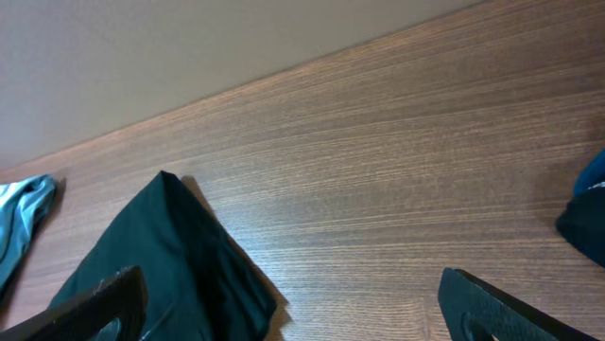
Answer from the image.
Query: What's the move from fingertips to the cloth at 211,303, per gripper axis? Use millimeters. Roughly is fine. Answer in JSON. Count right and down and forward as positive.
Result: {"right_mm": -91, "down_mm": 182, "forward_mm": 154}
